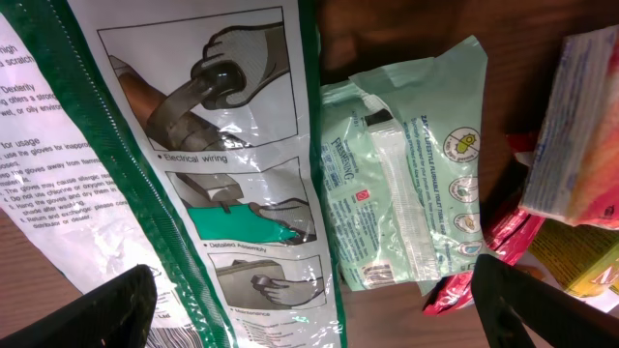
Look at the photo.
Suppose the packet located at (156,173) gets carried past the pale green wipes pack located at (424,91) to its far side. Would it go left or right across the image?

right

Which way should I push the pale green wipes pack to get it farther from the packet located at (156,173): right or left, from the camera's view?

right

